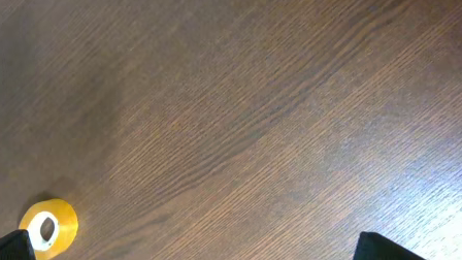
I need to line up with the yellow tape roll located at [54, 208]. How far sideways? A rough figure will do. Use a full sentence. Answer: I need to move sideways to line up with the yellow tape roll located at [54, 208], and the move is 14 cm left.
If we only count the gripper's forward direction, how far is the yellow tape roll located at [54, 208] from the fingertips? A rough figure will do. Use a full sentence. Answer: The along-axis distance from the fingertips to the yellow tape roll located at [54, 208] works out to 19 cm.
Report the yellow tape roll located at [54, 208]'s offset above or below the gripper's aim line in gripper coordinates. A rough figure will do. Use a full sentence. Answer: The up/down offset of the yellow tape roll located at [54, 208] from the tool axis, in the end effector's frame, is 14 cm down.
